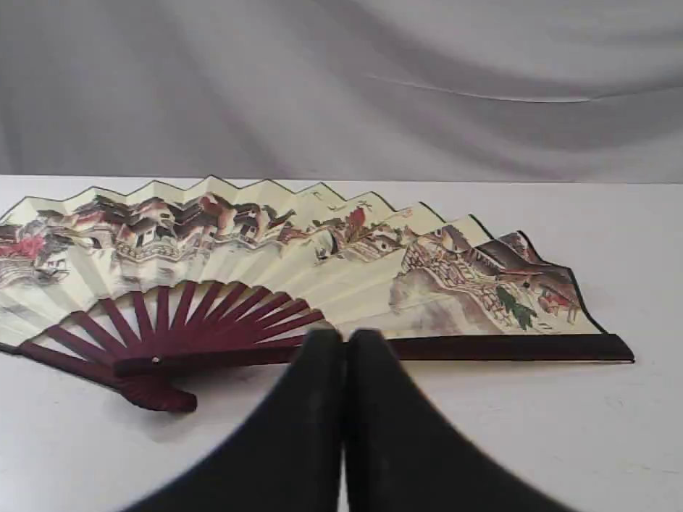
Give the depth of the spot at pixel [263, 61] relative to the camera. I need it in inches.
53.4 inches
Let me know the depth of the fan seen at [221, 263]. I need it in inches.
20.9 inches
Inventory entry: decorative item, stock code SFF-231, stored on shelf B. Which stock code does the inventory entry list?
Stock code SFF-231
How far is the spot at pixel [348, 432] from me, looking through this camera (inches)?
4.1 inches
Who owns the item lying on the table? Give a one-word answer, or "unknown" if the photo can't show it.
Unknown
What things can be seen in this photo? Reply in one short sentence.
An open folding fan lies on a white surface in front of a grey cloth, with dark gripper fingers at the bottom.
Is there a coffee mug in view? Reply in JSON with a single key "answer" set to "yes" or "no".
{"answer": "no"}
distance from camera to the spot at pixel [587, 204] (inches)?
25.5 inches
